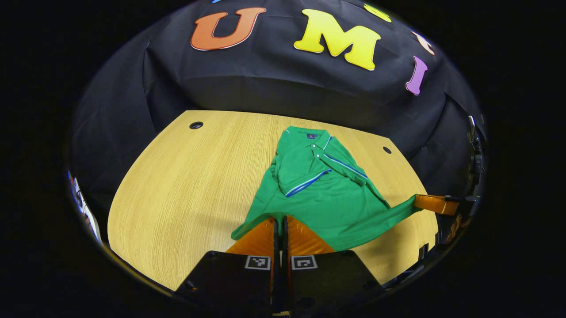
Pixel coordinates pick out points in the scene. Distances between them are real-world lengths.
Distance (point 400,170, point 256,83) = 66.5 centimetres.
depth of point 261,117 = 51.8 centimetres.
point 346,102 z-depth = 49.1 centimetres.
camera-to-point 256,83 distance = 44.3 centimetres.
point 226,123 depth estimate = 45.3 centimetres.
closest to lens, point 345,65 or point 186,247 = Point 186,247.
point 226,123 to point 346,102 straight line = 47.7 centimetres.
